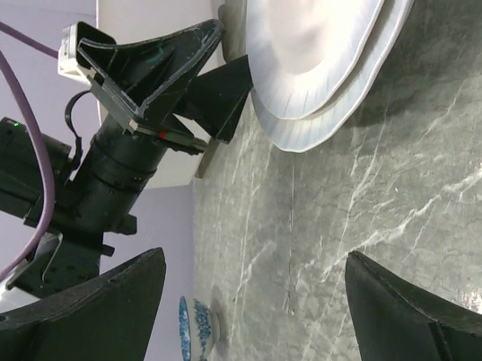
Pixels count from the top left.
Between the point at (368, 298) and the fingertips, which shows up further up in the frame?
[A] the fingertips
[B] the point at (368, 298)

A

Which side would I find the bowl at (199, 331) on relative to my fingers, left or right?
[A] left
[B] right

A

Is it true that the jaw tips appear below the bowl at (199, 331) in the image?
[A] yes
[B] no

B

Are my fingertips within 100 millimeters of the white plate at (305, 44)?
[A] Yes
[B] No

B

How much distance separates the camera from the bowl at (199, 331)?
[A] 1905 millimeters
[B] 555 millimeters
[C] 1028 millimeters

B

